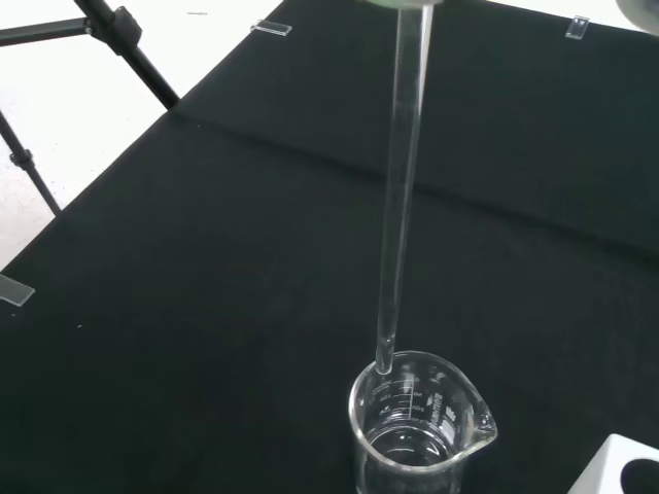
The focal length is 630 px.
How far does the camera sit from the spot at pixel (443, 314)?
1: 18.8 inches
2: 30.8 inches
Answer: 1: 18.8 inches
How far is the spot at pixel (223, 162) from where the picture was taken?
1: 23.6 inches
2: 13.3 inches
Answer: 1: 23.6 inches
Estimate the distance between the camera and the spot at pixel (516, 225).
1: 44.0 inches
2: 21.0 inches
3: 10.0 inches
Answer: 2: 21.0 inches
